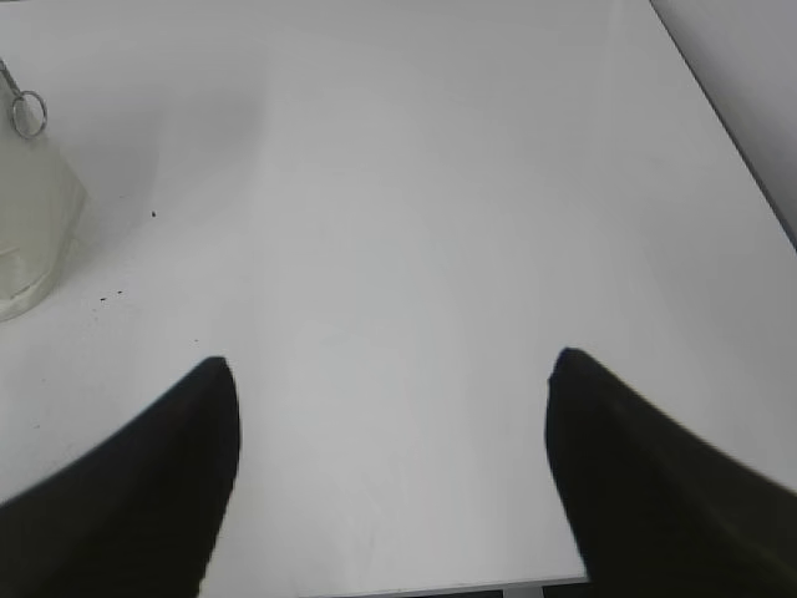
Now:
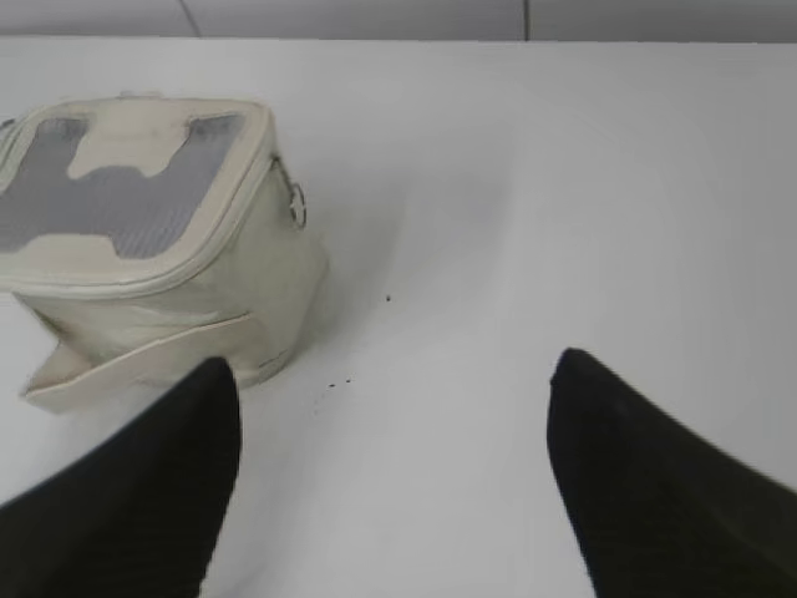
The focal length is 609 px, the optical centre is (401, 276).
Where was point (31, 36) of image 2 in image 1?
out of view
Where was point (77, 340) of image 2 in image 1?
out of view
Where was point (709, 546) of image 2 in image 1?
on the gripper
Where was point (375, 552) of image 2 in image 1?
hidden
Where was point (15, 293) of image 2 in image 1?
out of view
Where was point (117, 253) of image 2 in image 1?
out of view
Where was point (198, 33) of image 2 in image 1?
out of view
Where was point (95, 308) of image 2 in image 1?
out of view
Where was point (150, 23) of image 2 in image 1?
out of view
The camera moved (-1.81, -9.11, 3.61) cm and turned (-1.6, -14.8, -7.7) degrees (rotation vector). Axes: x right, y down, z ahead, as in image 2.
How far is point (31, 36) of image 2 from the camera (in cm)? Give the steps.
Match in image 1: out of view, so can't triangulate
Depth ≈ 82.2 cm
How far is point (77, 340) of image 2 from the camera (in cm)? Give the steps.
Match in image 1: out of view, so can't triangulate
Depth ≈ 38.7 cm
